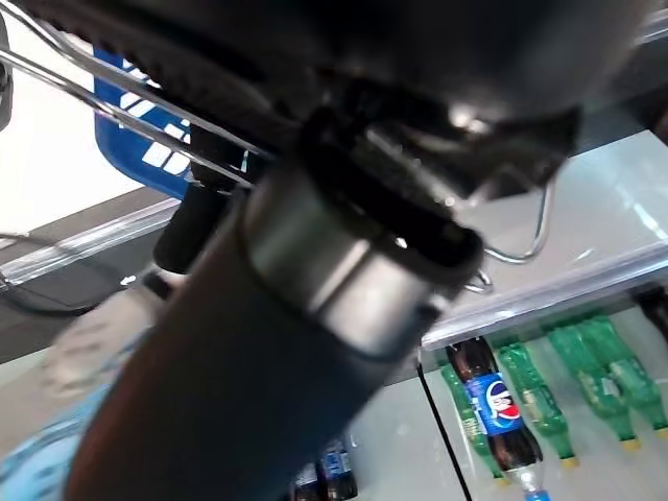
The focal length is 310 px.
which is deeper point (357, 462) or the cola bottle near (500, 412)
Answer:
Point (357, 462).
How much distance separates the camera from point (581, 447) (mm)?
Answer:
557mm.
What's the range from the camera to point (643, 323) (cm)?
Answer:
61.3cm.
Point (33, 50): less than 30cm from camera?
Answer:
Nope.
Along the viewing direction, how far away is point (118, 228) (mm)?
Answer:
676mm.
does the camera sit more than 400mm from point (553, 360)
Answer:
Yep.
